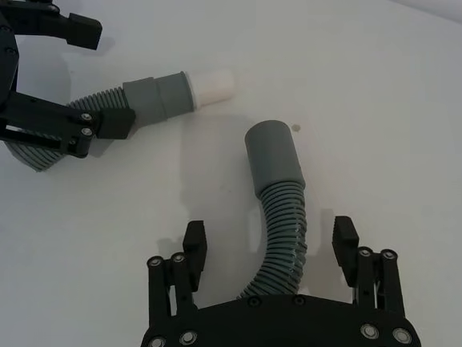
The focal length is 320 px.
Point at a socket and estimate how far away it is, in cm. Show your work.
Location: (271, 144)
Endpoints: (249, 161), (295, 151)
Span in pixels = sqrt((295 - 249)^2 + (161 - 151)^2) = 47 px
Physical span: about 2.2 cm
Depth = focal length * physical span / span in pixels = 320 * 2.2 / 47 = 15.0 cm
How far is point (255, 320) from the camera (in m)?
0.10
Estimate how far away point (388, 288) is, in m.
0.13
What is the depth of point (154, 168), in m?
0.17
